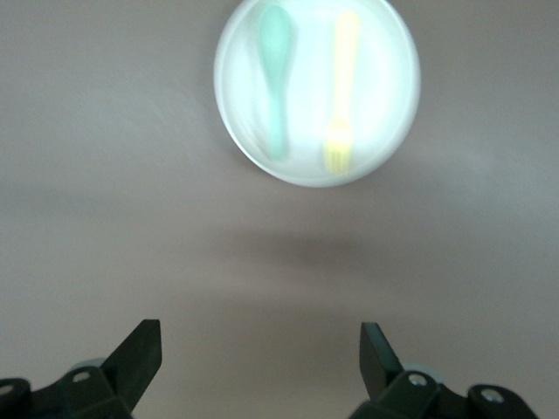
Point to the plate, then give the depth in cm.
column 389, row 78, 35.2 cm
camera distance: the spot at column 487, row 74 less than the spot at column 418, row 387?
Nope.
